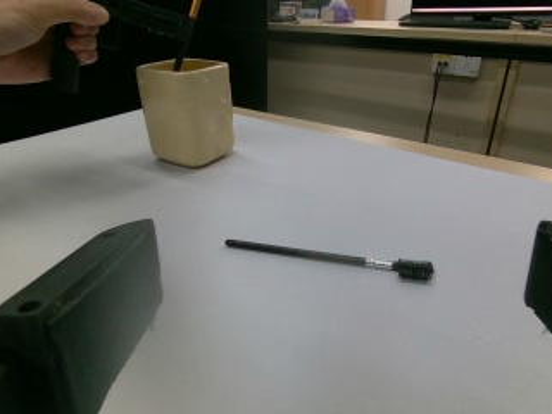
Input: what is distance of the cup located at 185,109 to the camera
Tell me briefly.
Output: Roughly 0.412 m.
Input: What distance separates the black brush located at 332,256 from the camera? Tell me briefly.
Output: Roughly 0.287 m from the viewpoint.
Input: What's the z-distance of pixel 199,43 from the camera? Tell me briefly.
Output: I'd say 1.230 m.
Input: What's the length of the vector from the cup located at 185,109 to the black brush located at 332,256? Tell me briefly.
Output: I'd say 0.236 m.
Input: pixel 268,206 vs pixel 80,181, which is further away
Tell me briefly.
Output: Pixel 80,181, I'd say.
